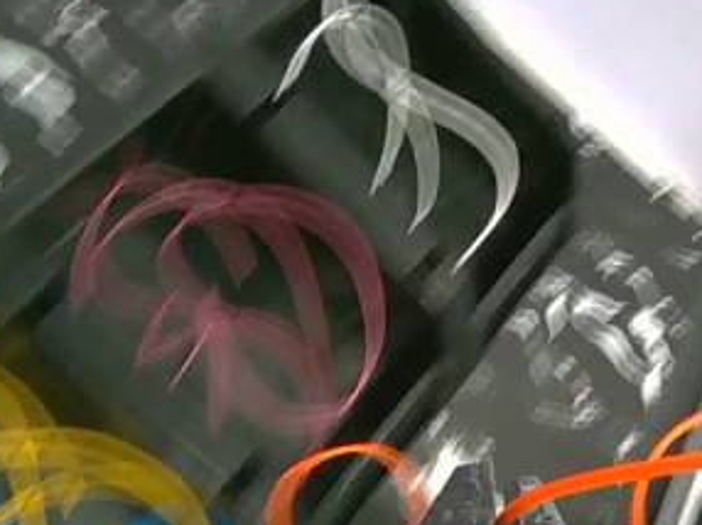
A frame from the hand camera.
range to the spot at pixel <330, 278> ... 17.5 in
the spot at pixel <219, 273> camera range ... 17.7 in
Distance (the spot at pixel <121, 45>, the spot at pixel <401, 273>) ... 7.0 in
the spot at pixel <479, 391> compared to the spot at pixel <401, 273>, nearer ... the spot at pixel <401, 273>
the spot at pixel <74, 84> z-depth ... 18.0 in
depth reading for the spot at pixel <121, 45> ... 18.6 in
